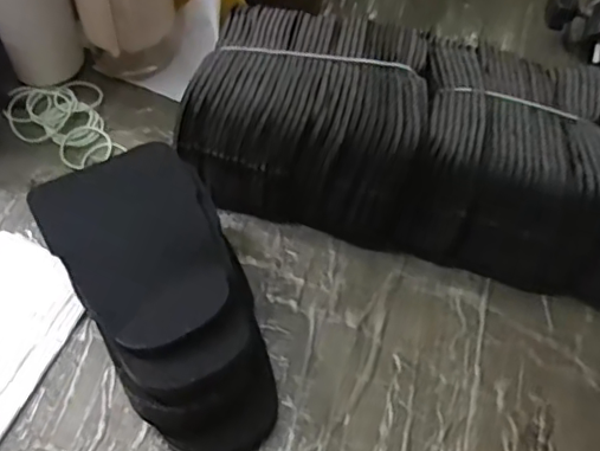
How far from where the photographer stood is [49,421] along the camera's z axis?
406 mm

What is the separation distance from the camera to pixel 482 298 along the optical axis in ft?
1.559

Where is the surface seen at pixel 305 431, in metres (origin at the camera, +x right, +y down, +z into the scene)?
(0.003, 0.129, 0.418)

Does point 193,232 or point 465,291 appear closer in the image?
point 193,232

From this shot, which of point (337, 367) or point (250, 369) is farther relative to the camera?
point (337, 367)

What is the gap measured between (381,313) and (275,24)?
22.2 centimetres

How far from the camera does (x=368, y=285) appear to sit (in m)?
0.475

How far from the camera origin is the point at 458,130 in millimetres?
420

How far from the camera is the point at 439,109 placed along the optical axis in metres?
0.431

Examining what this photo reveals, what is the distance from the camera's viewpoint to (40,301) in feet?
1.456

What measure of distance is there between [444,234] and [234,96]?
0.550 feet

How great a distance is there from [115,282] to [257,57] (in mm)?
181

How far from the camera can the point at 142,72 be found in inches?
22.30

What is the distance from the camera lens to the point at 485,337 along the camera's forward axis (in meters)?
0.458

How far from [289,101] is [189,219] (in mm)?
99

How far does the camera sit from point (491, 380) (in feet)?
1.455

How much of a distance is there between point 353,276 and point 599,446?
7.07 inches

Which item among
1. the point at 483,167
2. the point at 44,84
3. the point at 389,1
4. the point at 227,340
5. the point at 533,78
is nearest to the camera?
the point at 227,340

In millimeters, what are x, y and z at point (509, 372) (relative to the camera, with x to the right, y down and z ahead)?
(133, 94, 446)

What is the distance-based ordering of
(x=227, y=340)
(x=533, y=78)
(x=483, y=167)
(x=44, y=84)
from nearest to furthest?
(x=227, y=340), (x=483, y=167), (x=533, y=78), (x=44, y=84)

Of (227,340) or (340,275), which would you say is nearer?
(227,340)

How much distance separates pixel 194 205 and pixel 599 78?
292 mm

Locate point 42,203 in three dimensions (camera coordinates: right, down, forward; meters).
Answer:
(-0.165, -0.014, 0.407)
